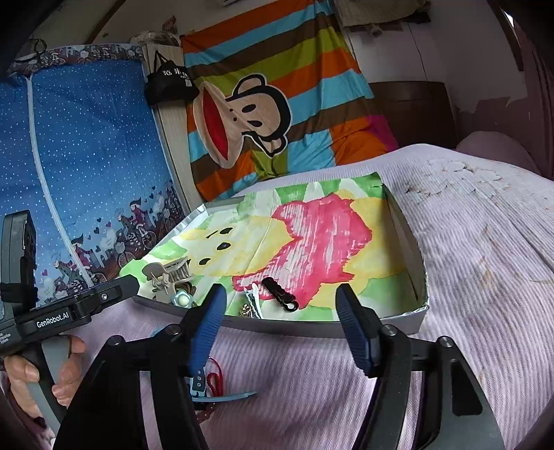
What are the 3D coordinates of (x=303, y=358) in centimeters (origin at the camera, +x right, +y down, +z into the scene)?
(1.8, 9.0, 13.4)

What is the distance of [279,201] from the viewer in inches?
14.15

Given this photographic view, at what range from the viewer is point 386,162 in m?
0.36

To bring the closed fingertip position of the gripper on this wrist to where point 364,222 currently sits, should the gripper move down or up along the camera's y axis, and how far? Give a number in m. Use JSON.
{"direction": "up", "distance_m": 0.052}

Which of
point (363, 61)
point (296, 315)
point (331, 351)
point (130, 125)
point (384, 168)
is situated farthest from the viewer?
point (363, 61)

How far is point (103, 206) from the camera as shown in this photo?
27.21 inches

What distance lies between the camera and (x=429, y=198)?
240 millimetres

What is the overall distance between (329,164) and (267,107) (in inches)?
25.27

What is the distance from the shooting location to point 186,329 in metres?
0.07

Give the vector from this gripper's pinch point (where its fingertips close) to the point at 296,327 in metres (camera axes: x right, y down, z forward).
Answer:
(0.012, 0.032, 0.015)

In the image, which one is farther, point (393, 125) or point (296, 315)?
point (393, 125)

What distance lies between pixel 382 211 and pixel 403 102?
1.40 metres

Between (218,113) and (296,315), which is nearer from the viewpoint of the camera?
(296,315)

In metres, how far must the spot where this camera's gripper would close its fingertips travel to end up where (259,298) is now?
0.09

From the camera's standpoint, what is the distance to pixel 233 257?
11.12 inches

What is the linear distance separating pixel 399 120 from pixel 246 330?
1.57 meters

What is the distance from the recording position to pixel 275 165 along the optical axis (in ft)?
4.07

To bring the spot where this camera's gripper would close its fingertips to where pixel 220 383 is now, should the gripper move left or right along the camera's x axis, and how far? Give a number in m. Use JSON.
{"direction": "left", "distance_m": 0.048}

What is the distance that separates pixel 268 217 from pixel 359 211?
145 millimetres

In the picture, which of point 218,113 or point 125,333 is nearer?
point 125,333

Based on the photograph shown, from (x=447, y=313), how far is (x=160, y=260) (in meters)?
0.37

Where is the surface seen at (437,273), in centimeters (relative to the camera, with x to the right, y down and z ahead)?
(14.8, 3.7, 15.5)

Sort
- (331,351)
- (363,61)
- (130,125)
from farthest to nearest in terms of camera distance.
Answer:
(363,61), (130,125), (331,351)

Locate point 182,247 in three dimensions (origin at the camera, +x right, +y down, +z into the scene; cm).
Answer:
(-16.3, 2.4, 33.6)

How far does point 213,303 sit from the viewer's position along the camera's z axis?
0.09 metres

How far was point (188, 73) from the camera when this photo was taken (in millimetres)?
1053

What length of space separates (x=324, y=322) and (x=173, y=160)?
4.542 ft
